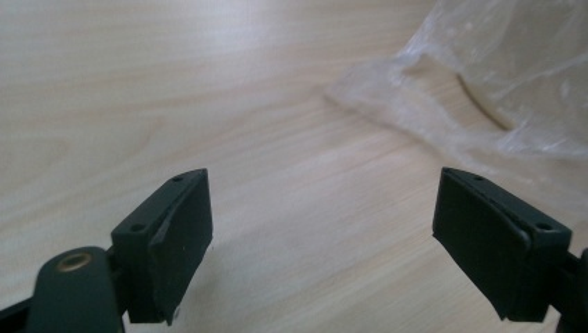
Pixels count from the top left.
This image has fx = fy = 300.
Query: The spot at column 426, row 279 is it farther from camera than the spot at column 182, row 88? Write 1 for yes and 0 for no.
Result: 0
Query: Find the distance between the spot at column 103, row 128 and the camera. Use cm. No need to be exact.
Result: 15
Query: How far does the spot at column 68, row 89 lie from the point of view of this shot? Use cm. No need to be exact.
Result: 15
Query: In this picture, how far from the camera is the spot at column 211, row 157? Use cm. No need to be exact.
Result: 15
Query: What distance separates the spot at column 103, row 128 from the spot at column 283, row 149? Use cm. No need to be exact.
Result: 9
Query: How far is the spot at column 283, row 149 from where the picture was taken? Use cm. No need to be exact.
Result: 16
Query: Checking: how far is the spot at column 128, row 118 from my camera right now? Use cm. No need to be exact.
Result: 15
